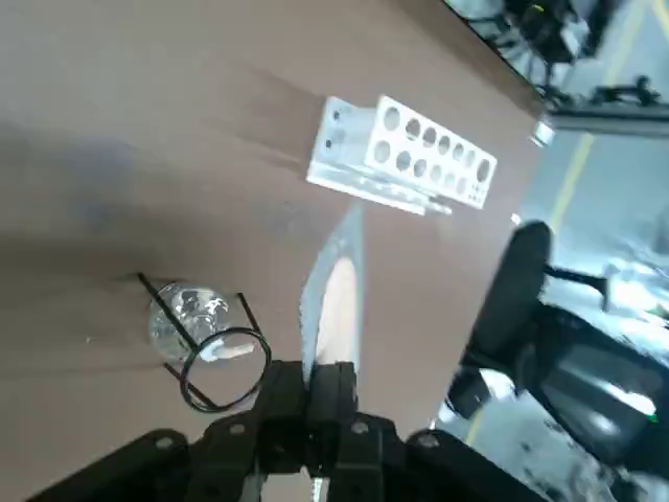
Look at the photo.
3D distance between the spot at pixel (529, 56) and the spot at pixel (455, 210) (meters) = 0.277
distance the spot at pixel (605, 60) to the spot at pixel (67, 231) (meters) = 0.973
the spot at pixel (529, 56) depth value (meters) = 0.655
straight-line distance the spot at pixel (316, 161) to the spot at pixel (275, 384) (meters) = 0.379
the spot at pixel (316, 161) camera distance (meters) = 0.475
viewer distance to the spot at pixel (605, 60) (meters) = 0.806
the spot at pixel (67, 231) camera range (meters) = 0.348
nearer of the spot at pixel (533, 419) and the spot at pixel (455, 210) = spot at pixel (455, 210)
